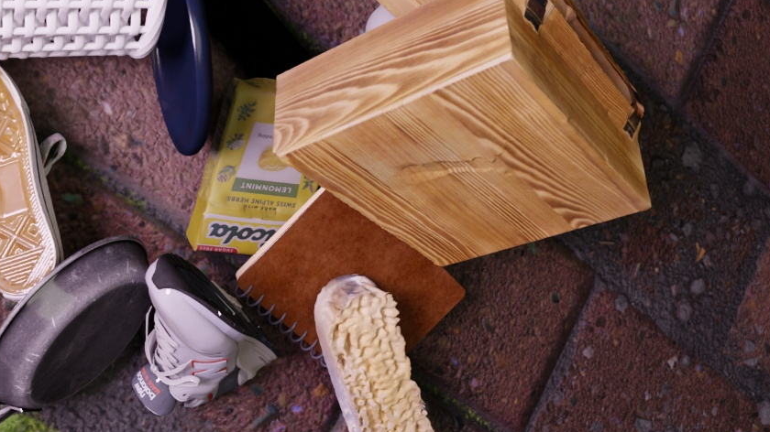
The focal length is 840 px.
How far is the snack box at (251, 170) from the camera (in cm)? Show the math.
Edges: (275, 79), (225, 253)
True span ≈ 18.2 cm
Span in the image = √((275 − 225)² + (253 − 79)²) = 181 px
Depth = focal length × true span ÷ span in the image = 840 × 18.2 ÷ 181 = 84.5 cm
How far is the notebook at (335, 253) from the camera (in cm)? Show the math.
Edges: (276, 231), (416, 344)
True span ≈ 19.0 cm
Span in the image = √((416 − 276)² + (344 − 231)²) = 180 px
Depth = focal length × true span ÷ span in the image = 840 × 19.0 ÷ 180 = 88.7 cm
